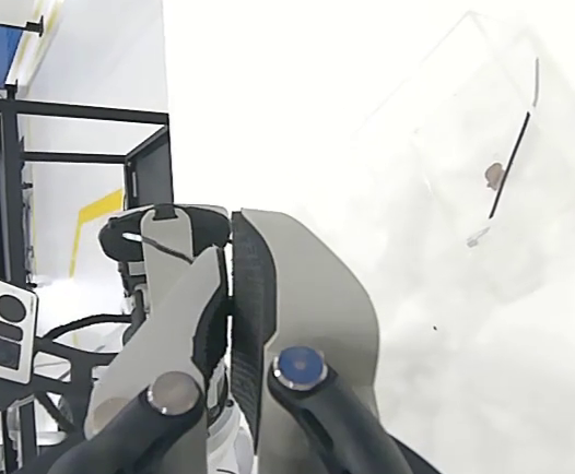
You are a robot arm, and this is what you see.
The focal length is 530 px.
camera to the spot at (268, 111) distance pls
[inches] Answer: 18.7in.
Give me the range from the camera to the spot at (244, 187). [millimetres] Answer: 510mm.
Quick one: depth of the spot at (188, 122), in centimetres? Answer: 61.3cm.
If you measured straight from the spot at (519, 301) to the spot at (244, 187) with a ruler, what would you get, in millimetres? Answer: 293mm.
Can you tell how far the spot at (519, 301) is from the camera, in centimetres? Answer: 27.9cm.
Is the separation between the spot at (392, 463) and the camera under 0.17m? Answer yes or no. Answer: Yes.
